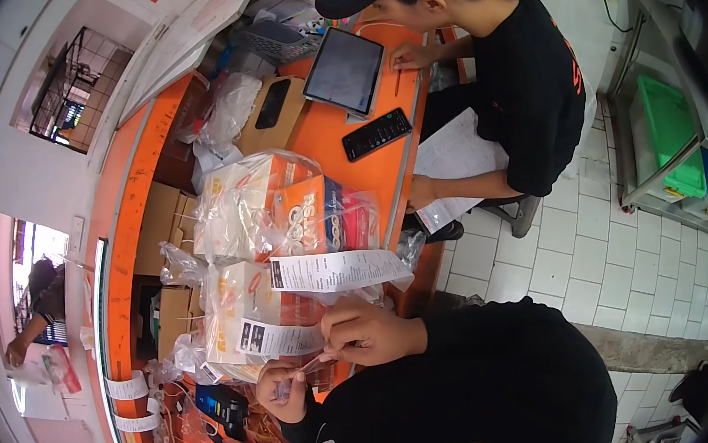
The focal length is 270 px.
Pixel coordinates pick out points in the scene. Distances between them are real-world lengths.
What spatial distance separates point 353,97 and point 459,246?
0.89 metres

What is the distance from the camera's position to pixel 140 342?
52.1 cm

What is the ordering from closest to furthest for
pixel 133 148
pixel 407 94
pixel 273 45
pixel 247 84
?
1. pixel 133 148
2. pixel 407 94
3. pixel 247 84
4. pixel 273 45

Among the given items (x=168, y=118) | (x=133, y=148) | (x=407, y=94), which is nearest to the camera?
(x=133, y=148)

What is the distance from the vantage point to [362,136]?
0.60 meters

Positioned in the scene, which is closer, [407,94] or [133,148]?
[133,148]

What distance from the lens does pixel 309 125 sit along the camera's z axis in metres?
0.71

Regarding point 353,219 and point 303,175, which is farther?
point 303,175

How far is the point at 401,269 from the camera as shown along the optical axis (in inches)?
18.33

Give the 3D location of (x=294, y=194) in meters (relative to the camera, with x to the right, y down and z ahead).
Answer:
(-0.098, -0.045, 0.436)

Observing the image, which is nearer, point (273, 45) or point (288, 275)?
point (288, 275)

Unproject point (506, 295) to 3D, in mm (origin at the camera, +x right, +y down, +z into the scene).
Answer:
(690, 333, 1029)

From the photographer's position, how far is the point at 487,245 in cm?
113.2

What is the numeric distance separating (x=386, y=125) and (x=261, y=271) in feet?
1.34

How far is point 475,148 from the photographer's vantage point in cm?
58.6

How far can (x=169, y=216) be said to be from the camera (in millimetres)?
588

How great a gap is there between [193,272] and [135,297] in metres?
0.19

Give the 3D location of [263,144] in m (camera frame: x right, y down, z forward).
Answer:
(-0.231, -0.199, 0.639)

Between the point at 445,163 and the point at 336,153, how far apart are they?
0.899ft

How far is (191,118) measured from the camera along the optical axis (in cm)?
81.7

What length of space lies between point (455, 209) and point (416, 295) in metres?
0.58

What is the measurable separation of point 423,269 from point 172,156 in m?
1.09

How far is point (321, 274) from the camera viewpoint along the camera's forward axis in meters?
0.37
